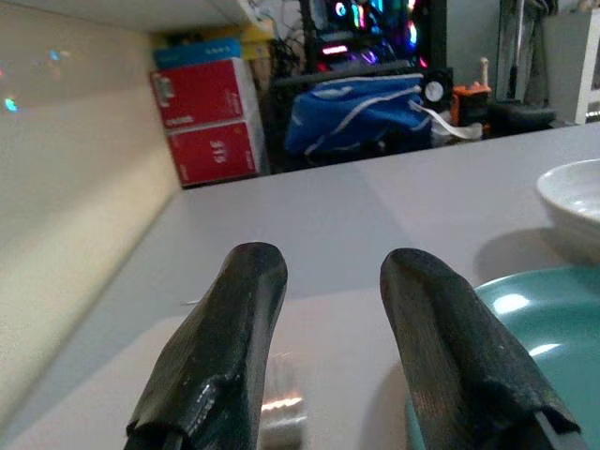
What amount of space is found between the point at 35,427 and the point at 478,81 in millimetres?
1360

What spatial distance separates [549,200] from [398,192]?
23.6 centimetres

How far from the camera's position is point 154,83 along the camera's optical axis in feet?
2.124

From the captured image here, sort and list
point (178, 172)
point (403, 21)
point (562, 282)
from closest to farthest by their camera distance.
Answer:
1. point (562, 282)
2. point (178, 172)
3. point (403, 21)

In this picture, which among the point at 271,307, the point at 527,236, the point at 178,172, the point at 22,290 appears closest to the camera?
the point at 271,307

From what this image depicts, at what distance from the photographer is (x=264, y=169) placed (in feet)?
2.596

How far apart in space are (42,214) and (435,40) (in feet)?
3.464

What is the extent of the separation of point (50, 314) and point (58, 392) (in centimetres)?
8.0

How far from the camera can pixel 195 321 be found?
2.66 inches

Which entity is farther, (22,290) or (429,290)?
(22,290)

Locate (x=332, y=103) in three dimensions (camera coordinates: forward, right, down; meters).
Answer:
(0.724, 0.054, -0.231)

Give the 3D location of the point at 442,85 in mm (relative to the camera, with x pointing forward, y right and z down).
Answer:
(917, 336, -336)

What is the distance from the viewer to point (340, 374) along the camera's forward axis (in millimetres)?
238

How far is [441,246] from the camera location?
0.365 meters

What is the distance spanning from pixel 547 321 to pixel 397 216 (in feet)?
0.739

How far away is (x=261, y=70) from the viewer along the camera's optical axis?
1.008 metres

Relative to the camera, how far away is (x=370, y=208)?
477mm

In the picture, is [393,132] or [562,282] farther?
[393,132]

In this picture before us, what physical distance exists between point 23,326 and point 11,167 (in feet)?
0.422

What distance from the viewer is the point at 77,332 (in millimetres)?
331

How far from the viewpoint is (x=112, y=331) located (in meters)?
0.324

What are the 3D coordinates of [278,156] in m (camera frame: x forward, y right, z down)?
(0.864, -0.056, -0.156)

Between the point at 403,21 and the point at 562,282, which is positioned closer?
the point at 562,282
